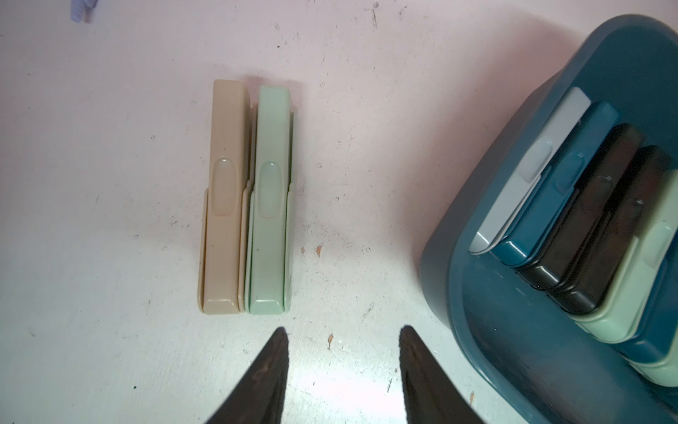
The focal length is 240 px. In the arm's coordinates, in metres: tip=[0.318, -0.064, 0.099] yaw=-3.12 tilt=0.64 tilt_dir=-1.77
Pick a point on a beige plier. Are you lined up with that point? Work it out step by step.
Beige plier: at (223, 198)
Going straight down, the gripper lands at: (321, 297)
Error right in the image ≈ -0.065 m
Error up in the image ≈ 0.064 m
Image right, in the arm's axes = (cos(yaw), sin(yaw)) = (cos(-3.12), sin(-3.12)) = (-1.000, -0.022)
Image up, in the arm's axes = (-sin(yaw), cos(yaw)) = (0.022, -1.000)
Move = error right × image right + error up × image up = -0.065 × (-1.000, -0.022) + 0.064 × (0.022, -1.000) = (0.066, -0.063) m
New position = tip + move = (0.318, -0.064) + (0.066, -0.063) = (0.384, -0.127) m
Length of the move = √(0.066² + (-0.063)²) = 0.091 m
Lined up (within 0.02 m)? 0.091 ≥ 0.02, so no
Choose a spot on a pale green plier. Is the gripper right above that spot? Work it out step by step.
Pale green plier: at (269, 198)
Going straight down, the gripper lands at: (321, 297)
Error right in the image ≈ -0.037 m
Error up in the image ≈ 0.065 m
Image right, in the arm's axes = (cos(yaw), sin(yaw)) = (cos(-3.12), sin(-3.12)) = (-1.000, -0.022)
Image up, in the arm's axes = (-sin(yaw), cos(yaw)) = (0.022, -1.000)
Move = error right × image right + error up × image up = -0.037 × (-1.000, -0.022) + 0.065 × (0.022, -1.000) = (0.038, -0.064) m
New position = tip + move = (0.318, -0.064) + (0.038, -0.064) = (0.356, -0.128) m
Length of the move = √(0.038² + (-0.064)²) = 0.074 m
Lined up (within 0.02 m)? 0.074 ≥ 0.02, so no
